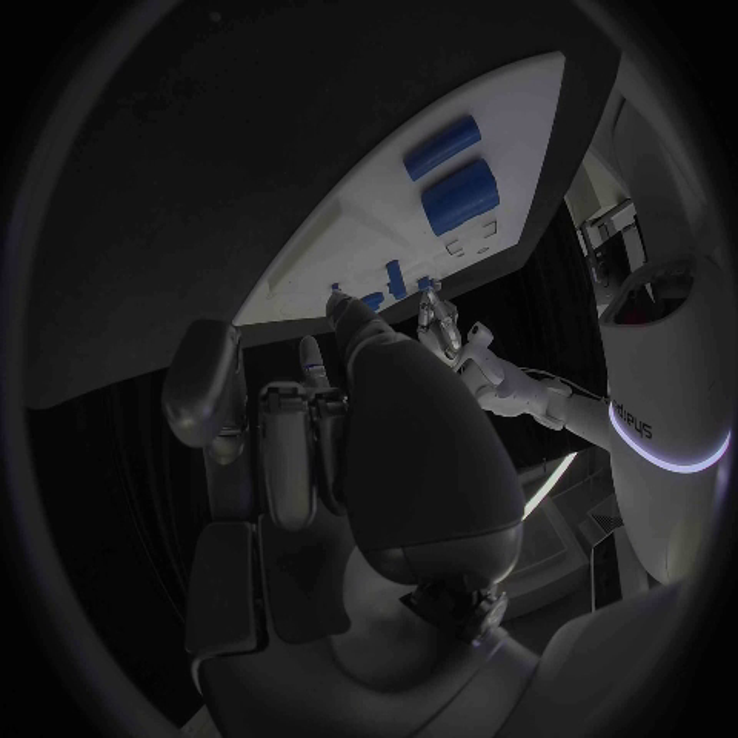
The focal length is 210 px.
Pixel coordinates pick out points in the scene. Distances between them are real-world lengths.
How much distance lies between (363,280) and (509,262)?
0.482m

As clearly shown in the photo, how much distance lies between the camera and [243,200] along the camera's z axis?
0.109 m

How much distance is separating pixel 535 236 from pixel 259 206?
19.83 inches

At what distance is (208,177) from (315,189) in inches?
2.93

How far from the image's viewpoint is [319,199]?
5.39 inches

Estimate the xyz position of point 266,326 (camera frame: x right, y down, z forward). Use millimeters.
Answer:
(-175, -59, 349)

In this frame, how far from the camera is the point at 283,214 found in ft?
0.452

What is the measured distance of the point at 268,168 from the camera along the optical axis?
96 mm

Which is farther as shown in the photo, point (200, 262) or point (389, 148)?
point (200, 262)

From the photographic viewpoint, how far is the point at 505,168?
0.130m

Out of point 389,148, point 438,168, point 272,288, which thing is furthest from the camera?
point 272,288

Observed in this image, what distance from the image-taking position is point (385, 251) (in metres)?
0.212

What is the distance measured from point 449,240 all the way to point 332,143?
17.0 cm

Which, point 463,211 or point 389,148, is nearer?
point 389,148

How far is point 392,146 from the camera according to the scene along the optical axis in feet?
0.335

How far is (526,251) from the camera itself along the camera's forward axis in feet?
1.331

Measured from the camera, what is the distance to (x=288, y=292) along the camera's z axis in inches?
8.62

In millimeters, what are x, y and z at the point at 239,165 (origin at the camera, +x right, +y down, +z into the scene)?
(-71, -93, 84)

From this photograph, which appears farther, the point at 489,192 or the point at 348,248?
the point at 348,248

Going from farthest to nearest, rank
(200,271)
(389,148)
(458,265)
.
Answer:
1. (458,265)
2. (200,271)
3. (389,148)

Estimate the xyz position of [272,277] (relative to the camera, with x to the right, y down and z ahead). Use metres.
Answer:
(-0.093, -0.074, 0.194)

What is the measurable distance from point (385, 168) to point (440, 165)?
0.152ft

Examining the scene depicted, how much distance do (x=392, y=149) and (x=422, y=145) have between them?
0.020m
